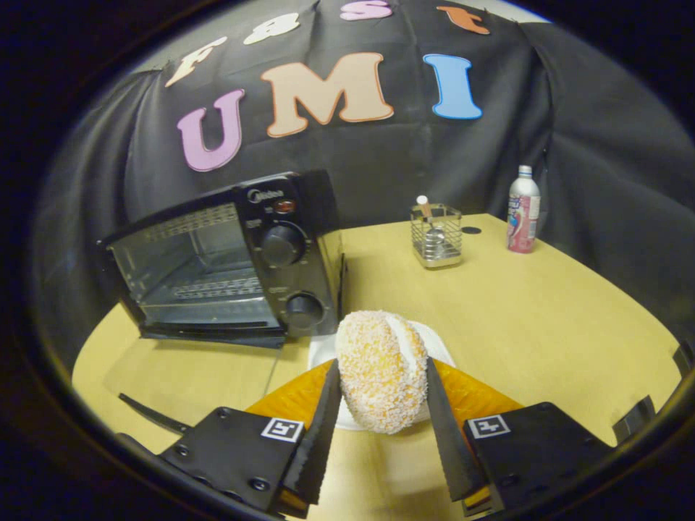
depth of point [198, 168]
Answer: 61.8 cm
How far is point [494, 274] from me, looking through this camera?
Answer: 33.5 cm
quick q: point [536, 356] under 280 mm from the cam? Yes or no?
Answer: yes
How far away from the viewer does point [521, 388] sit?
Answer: 13.9 cm
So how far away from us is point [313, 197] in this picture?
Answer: 20.6 cm
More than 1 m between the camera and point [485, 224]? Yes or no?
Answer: no
